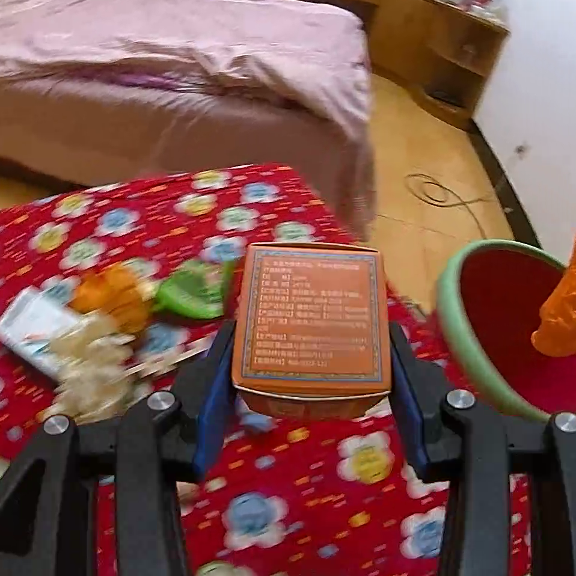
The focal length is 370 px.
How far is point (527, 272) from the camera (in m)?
0.42
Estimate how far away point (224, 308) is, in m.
0.29
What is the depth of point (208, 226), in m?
0.36
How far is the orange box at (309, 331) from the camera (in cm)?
10.2
